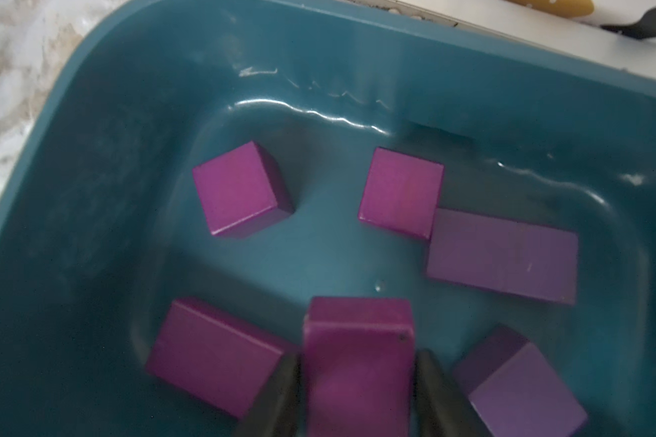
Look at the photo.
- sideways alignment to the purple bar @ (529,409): 0.059 m right
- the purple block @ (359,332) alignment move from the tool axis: 0.000 m left, 0.019 m up
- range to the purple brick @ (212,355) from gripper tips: 0.075 m
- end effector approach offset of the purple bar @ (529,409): 0.010 m
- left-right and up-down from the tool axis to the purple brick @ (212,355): 0.060 m left, 0.034 m down
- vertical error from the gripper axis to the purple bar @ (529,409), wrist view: 0.033 m down
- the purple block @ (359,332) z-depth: 0.082 m
